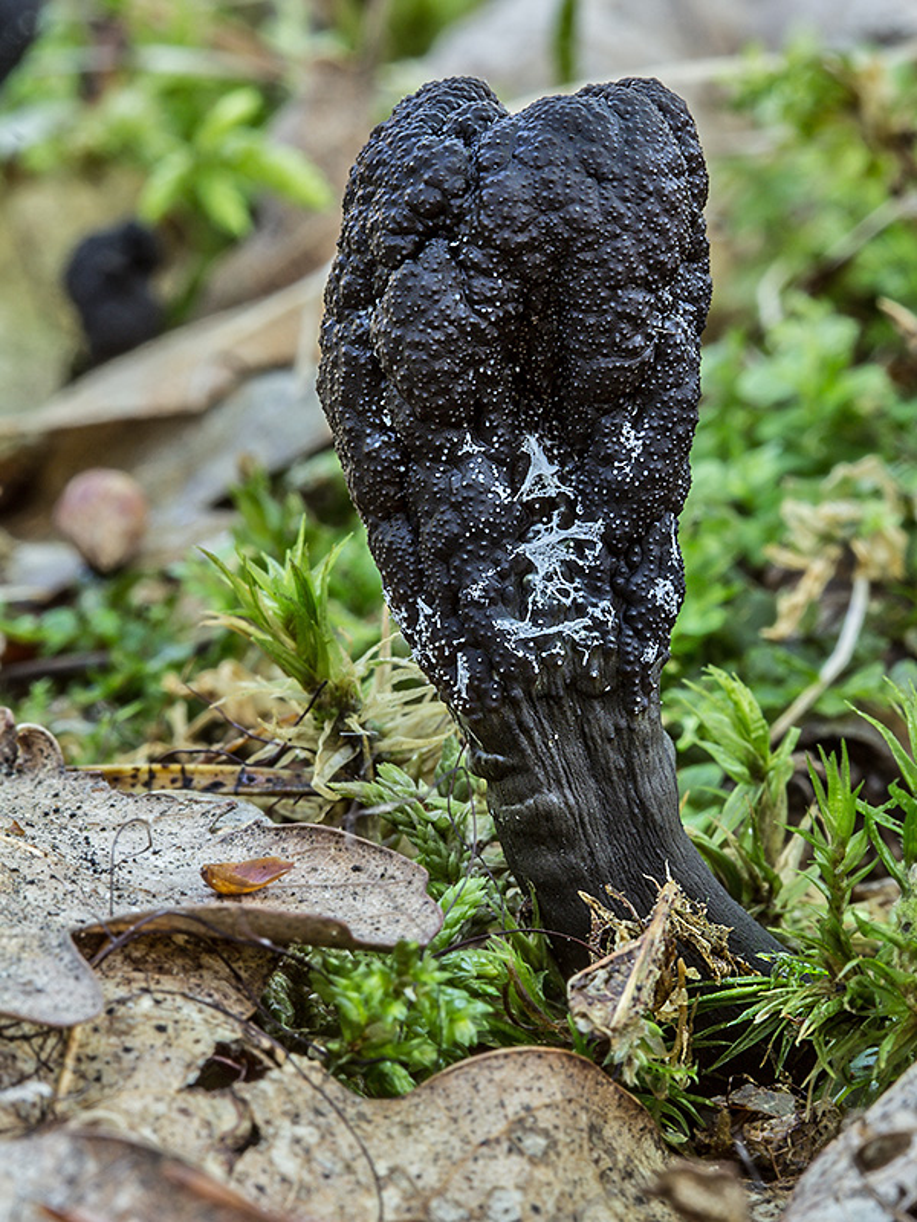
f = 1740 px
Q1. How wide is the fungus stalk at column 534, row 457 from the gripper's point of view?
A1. about 2.3 cm

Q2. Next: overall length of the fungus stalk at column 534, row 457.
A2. about 5.9 cm

